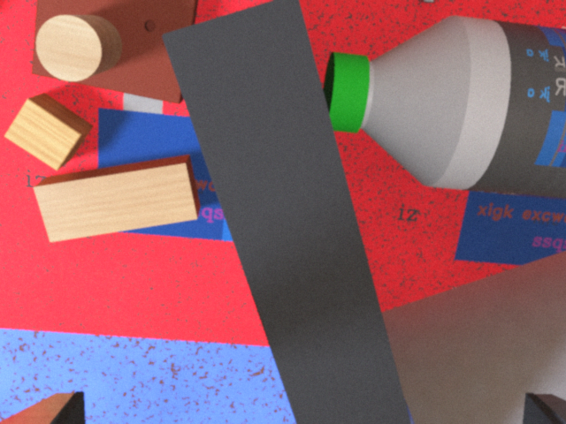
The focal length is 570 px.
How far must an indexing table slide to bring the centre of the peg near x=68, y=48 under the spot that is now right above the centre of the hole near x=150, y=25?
24 mm
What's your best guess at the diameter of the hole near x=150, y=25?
5 mm
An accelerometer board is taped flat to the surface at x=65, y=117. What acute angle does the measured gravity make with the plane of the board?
0°
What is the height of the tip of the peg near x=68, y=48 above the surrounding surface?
34 mm
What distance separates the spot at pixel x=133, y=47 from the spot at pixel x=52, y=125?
46 mm
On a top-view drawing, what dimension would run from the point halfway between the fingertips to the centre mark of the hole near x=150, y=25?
101 mm
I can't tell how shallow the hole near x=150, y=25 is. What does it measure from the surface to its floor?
5 mm
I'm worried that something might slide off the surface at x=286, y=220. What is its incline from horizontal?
0°
